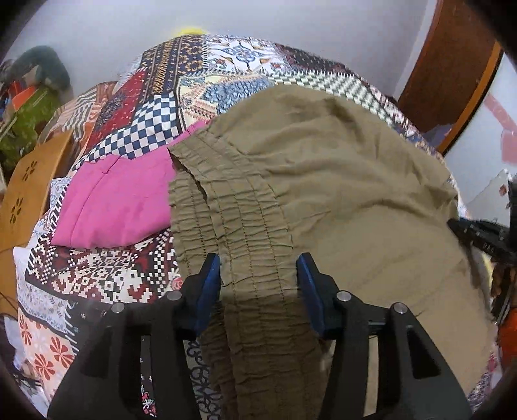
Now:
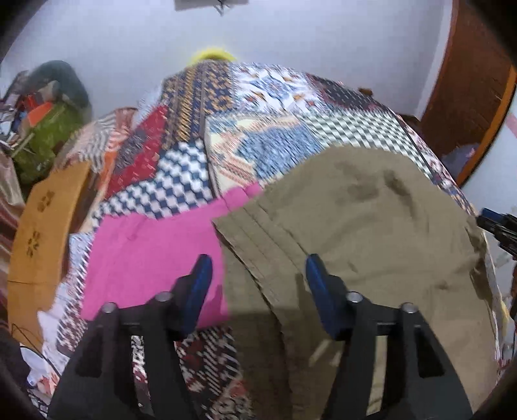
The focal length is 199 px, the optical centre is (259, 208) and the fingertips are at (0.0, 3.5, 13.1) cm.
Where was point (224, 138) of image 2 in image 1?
[192, 89]
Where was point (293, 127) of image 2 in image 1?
[255, 79]
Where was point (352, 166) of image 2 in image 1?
[294, 96]
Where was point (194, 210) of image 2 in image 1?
[162, 146]
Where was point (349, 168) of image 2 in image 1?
[293, 98]
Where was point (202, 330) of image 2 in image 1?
[157, 235]
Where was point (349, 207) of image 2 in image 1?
[294, 128]
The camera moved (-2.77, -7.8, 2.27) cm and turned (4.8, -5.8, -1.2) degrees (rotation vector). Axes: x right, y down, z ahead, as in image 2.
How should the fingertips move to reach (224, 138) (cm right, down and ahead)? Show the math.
In image 1: (192, 89)
Lens distortion: too large to triangulate
Estimated depth ≈ 29.6 cm
Right of the camera ≈ -5.5 cm
Down from the camera ≈ -10.9 cm
Offset = (right, down, depth) - fingertips = (-5.5, -10.9, 29.6) - (0.0, 3.5, 13.1) = (-5.5, -14.4, 16.5) cm
Between the fingers? no
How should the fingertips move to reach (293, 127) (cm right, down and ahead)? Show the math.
In image 1: (255, 79)
Lens distortion: too large to triangulate
Estimated depth ≈ 31.3 cm
Right of the camera ≈ 5.7 cm
Down from the camera ≈ -13.5 cm
Offset = (right, down, depth) - fingertips = (5.7, -13.5, 31.3) - (0.0, 3.5, 13.1) = (5.7, -17.0, 18.2) cm
Between the fingers? no
